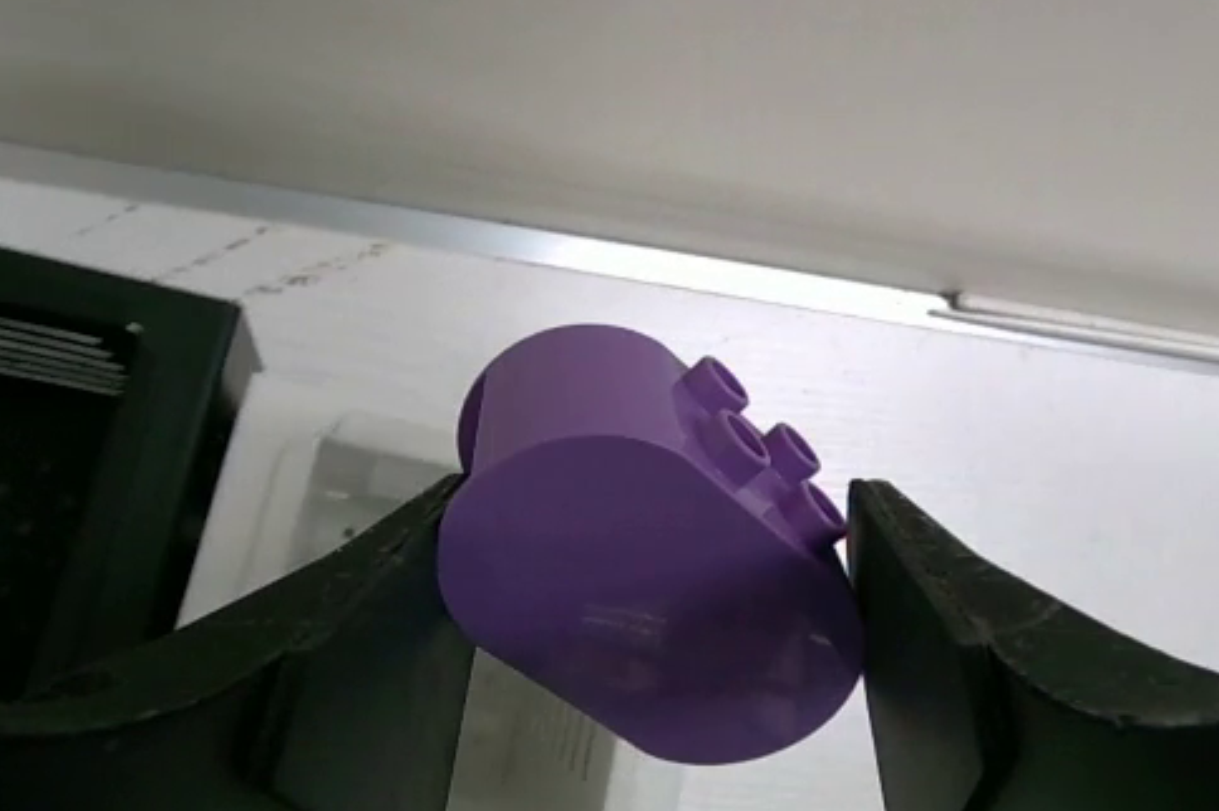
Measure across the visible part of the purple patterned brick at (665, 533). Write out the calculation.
Actual size ≈ 4.5 cm
Edges: (562, 695), (742, 413)
Apparent size = sqrt((742 - 562)^2 + (695 - 413)^2) = 335 px
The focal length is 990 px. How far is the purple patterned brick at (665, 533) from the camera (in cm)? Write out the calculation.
Distance = focal length * actual size / apparent size = 990 * 4.5 / 335 = 13.3 cm
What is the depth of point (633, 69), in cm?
28.8
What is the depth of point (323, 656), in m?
0.085
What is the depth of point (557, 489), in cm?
11.7
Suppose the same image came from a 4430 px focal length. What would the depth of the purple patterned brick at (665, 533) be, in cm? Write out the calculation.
Distance = focal length * actual size / apparent size = 4430 * 4.5 / 335 = 59.5 cm
